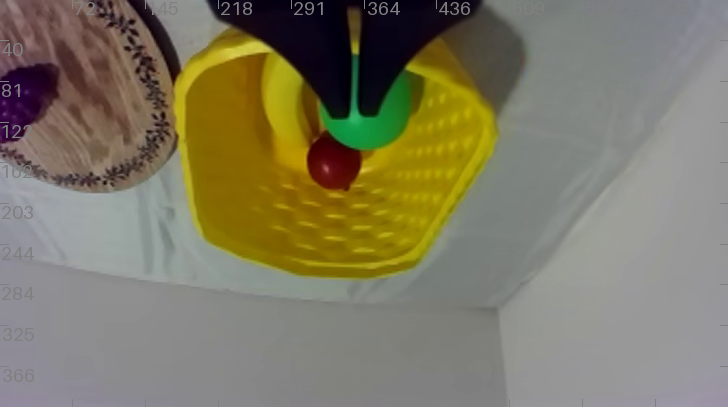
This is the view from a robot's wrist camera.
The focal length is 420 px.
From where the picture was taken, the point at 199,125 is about 26.0 cm away.
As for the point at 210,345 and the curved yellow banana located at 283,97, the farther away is the point at 210,345.
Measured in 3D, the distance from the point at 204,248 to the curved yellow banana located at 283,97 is 32.7 cm.
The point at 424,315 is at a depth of 72.8 cm.
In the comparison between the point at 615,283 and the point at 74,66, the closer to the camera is the point at 74,66.
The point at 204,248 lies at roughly 56.8 cm from the camera.
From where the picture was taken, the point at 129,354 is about 58.9 cm away.
